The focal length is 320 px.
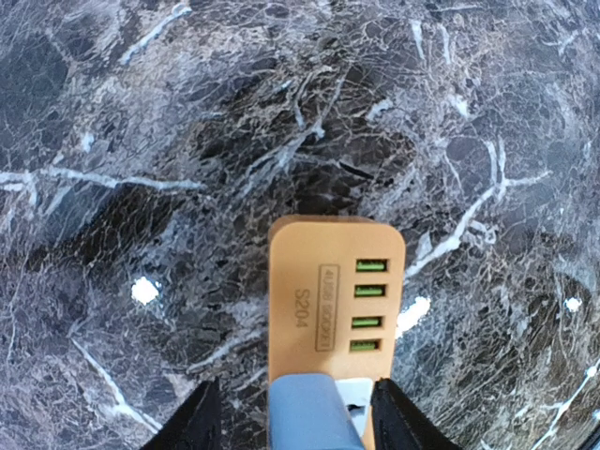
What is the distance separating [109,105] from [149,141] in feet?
0.094

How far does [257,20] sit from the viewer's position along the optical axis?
5.03 inches

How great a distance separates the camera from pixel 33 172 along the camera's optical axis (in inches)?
4.85

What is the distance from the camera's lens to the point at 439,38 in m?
0.137

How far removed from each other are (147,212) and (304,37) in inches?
4.18

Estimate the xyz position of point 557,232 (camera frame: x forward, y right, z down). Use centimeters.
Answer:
(15.5, 16.7, 0.4)

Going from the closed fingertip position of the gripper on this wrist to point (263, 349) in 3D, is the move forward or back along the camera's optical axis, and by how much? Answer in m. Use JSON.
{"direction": "forward", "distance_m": 0.050}

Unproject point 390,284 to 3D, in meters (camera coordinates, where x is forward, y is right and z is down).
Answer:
(0.112, 0.036, 0.021)

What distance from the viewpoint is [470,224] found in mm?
147

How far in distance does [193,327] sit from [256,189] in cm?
6.9

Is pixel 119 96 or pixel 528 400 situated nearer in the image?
pixel 119 96

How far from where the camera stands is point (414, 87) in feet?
0.452

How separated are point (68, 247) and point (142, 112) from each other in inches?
2.87

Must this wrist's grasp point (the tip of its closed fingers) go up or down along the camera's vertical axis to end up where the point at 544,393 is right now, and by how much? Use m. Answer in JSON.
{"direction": "down", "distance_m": 0.073}

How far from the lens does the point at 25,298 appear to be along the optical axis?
0.421ft

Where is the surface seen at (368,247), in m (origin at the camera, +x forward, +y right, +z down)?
(0.110, 0.027, 0.007)

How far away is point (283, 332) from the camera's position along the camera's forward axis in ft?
0.362

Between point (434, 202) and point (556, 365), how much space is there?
17.4 cm

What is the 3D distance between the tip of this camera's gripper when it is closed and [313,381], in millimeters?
15

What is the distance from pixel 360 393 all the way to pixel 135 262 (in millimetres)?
112

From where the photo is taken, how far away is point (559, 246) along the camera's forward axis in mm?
156

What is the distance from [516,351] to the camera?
160 millimetres

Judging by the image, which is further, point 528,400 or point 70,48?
point 528,400

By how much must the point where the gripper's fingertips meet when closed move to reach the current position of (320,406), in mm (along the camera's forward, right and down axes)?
(0, 7, 4)

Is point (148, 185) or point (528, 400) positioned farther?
point (528, 400)
